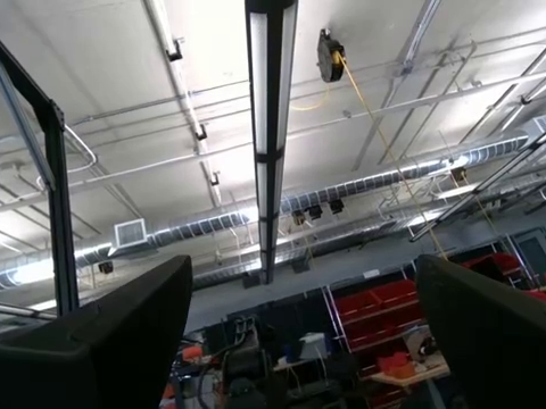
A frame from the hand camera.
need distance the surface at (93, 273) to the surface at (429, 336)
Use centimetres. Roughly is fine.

Roughly 353cm.

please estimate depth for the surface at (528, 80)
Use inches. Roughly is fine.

It's about 130in away.

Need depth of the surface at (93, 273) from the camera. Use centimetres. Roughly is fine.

I'd say 415cm.

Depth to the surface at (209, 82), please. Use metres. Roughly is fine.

It's about 2.43m away.

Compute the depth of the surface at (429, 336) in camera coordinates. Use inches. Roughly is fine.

98in, roughly.

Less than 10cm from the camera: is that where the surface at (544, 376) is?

Yes

